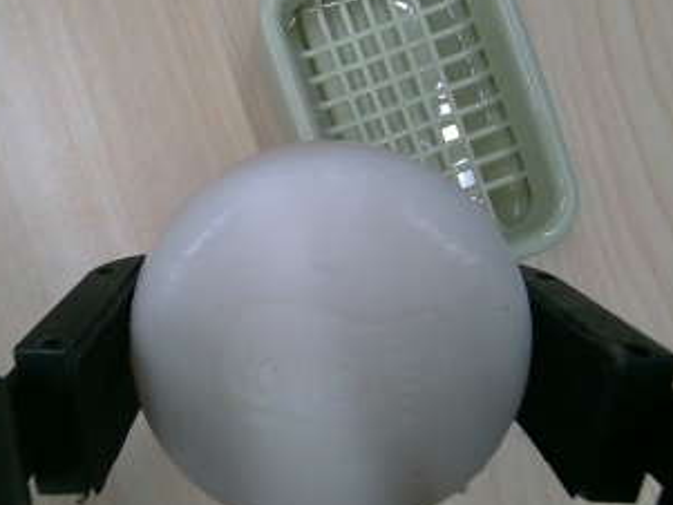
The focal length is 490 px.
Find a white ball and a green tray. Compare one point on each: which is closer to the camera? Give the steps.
White ball: pixel (332, 322), depth ≈ 6.7 cm
Green tray: pixel (399, 63), depth ≈ 17.7 cm
Compare the depths: 6.7 < 17.7
Closer: white ball
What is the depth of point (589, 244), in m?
0.20
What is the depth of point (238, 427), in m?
0.07
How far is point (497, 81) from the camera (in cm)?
17.2
